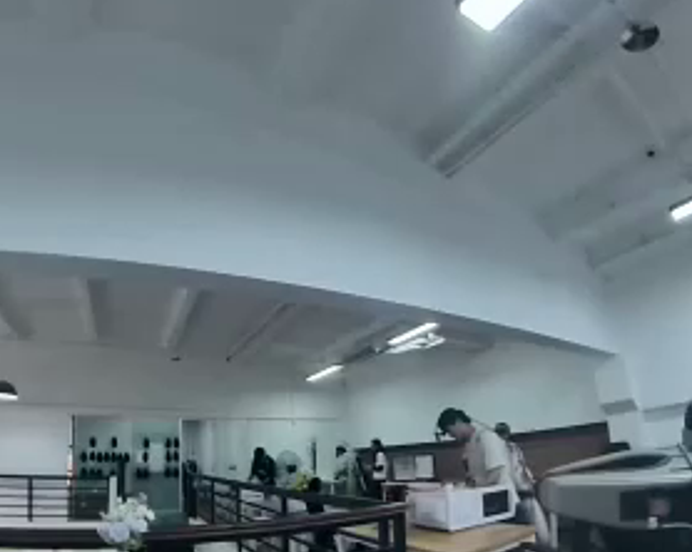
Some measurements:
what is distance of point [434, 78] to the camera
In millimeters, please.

2687mm.

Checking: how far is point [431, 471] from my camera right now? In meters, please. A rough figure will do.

5.57m.

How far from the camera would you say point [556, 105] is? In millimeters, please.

2887mm.

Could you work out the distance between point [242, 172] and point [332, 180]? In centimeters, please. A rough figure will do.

58cm.

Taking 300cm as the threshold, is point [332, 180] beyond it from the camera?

No.

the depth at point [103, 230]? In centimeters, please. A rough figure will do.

149cm.

